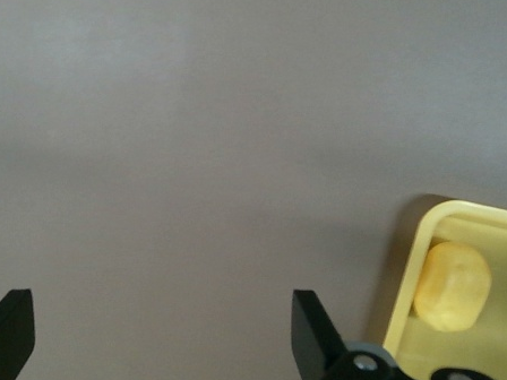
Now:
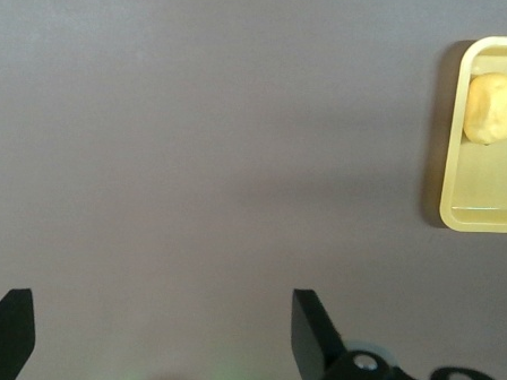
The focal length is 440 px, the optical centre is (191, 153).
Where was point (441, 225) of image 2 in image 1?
out of view
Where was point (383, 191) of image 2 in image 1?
hidden
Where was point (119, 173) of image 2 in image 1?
[9, 252]
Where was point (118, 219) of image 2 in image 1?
hidden
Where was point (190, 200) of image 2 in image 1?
[79, 302]
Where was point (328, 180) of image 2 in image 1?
[239, 320]
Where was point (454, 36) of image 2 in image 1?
[420, 188]
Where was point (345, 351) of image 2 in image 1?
on the gripper
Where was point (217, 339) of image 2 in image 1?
out of view
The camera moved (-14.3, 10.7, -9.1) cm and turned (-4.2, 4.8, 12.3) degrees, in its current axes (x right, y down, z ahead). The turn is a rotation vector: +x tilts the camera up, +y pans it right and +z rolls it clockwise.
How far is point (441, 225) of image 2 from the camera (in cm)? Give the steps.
Match in image 1: out of view, so can't triangulate
Estimated depth ≈ 62.1 cm
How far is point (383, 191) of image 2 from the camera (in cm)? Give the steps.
Match in image 1: hidden, so can't triangulate
Estimated depth ≈ 61.5 cm
